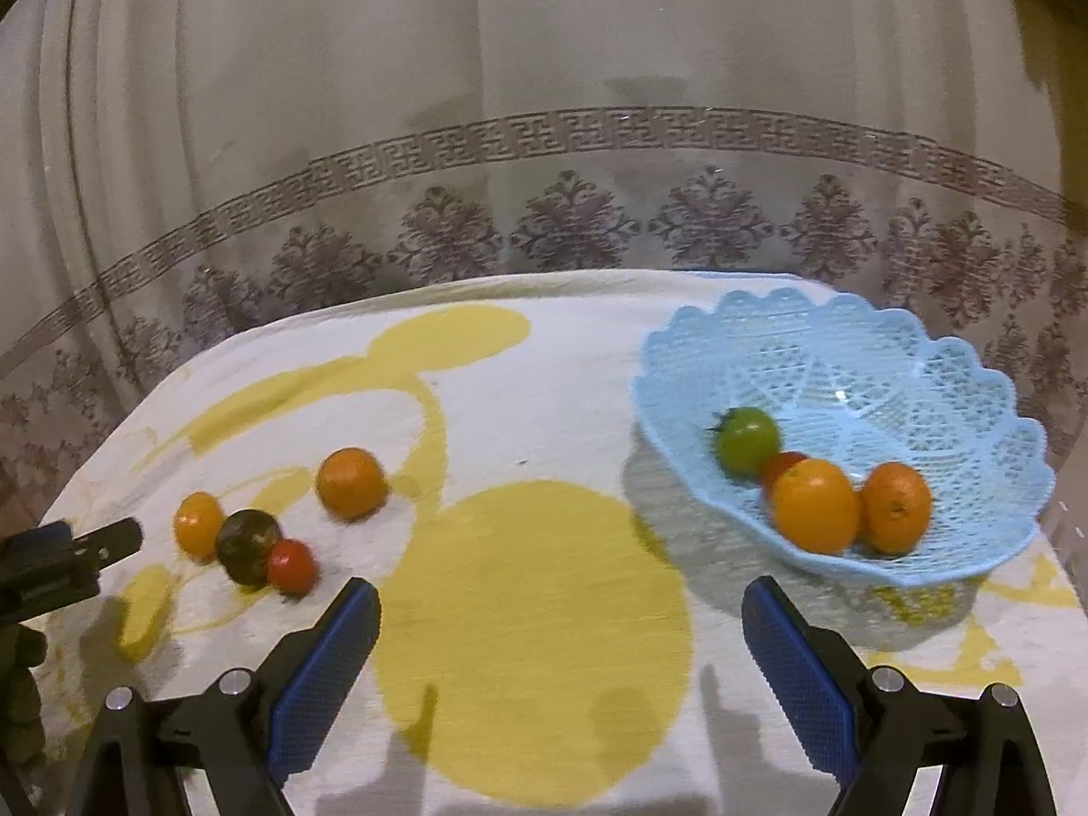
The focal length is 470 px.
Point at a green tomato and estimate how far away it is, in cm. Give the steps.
Pixel: (746, 433)
Opposite edges: (747, 407), (747, 478)
Span in pixels = 478 - 407 = 71 px
Actual span ≈ 3.3 cm
Depth = focal length · actual span / span in pixels = 470 · 3.3 / 71 = 21.8 cm
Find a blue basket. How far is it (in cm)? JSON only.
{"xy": [857, 389], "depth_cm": 24.8}
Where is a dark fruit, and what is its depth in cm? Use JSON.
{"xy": [249, 533], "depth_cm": 19.6}
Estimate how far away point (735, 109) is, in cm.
37.5
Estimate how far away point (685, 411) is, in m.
0.228
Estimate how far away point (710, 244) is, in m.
0.493
